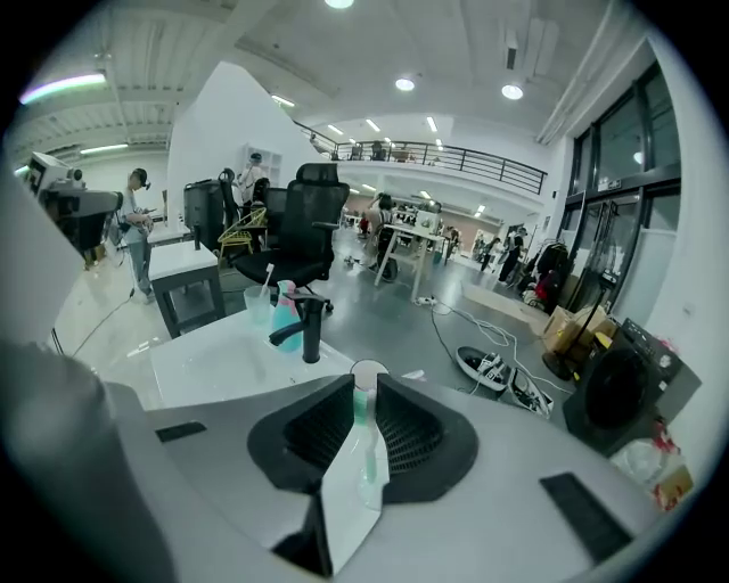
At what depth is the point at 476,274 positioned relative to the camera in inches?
163.30

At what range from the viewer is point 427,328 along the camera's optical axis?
1.513 meters

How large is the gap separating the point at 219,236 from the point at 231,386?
2.426 meters

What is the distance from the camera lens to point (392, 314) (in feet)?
5.298

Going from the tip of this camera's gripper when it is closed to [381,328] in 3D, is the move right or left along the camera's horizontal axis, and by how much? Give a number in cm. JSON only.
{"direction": "right", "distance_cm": 13.5}

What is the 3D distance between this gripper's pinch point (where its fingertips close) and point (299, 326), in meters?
0.270

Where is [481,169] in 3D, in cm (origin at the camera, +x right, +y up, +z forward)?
(348.3, 368.9, 396.3)

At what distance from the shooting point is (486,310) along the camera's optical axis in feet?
7.016

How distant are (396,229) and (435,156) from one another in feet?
16.950

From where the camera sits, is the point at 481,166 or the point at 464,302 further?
the point at 481,166

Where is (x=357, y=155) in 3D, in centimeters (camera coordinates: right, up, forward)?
(-32.8, 535.7, 575.2)

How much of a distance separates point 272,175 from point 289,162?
58.9 centimetres

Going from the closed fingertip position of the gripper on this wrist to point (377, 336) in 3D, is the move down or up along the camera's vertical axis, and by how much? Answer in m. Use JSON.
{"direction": "down", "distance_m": 0.293}

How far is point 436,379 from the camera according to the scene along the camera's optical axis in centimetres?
99.2

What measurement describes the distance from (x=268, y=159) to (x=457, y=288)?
177.58 inches

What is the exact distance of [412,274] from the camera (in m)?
2.900

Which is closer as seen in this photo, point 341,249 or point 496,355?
point 496,355

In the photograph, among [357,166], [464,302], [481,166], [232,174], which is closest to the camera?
[232,174]

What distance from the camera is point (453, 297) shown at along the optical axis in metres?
2.306

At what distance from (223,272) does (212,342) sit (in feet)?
6.032

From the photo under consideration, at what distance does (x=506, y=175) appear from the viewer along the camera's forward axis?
3643 millimetres

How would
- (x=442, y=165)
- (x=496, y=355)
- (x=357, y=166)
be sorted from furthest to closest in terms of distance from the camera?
(x=357, y=166) > (x=442, y=165) > (x=496, y=355)

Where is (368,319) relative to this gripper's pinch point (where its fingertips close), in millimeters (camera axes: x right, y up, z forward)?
(33, -189, 1372)

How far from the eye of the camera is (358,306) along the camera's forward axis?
5.345 feet

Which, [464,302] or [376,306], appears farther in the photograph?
[464,302]

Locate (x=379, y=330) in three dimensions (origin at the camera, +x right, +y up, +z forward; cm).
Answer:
(11.6, -31.7, 136.4)

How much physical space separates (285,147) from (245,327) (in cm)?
445.7
